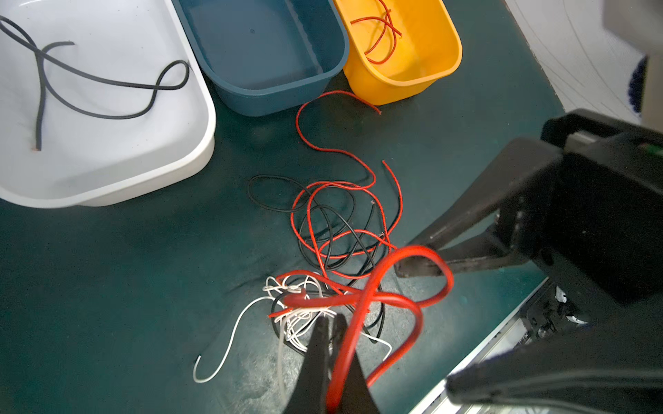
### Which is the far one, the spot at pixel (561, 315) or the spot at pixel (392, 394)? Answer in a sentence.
Out of the spot at pixel (561, 315) and the spot at pixel (392, 394), the one further from the camera is the spot at pixel (561, 315).

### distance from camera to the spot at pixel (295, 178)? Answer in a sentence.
The depth of the spot at pixel (295, 178) is 0.289m.

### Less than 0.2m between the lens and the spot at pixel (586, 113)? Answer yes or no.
Yes.

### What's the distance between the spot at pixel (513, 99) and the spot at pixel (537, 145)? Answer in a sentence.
The real-world distance between the spot at pixel (513, 99) and the spot at pixel (537, 145) is approximately 0.445m.

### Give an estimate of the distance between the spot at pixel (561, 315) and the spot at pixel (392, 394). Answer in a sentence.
distance from the spot at pixel (561, 315) to the spot at pixel (392, 394) is roughly 0.284m

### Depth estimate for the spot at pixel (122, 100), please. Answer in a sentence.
The range from the camera to the spot at pixel (122, 100) is 0.250m.

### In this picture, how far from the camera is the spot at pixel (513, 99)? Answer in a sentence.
The distance between the camera and the spot at pixel (513, 99) comes out to 0.430m.

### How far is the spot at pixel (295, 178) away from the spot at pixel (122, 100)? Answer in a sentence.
The straight-line distance between the spot at pixel (295, 178) and the spot at pixel (122, 100) is 0.199m.

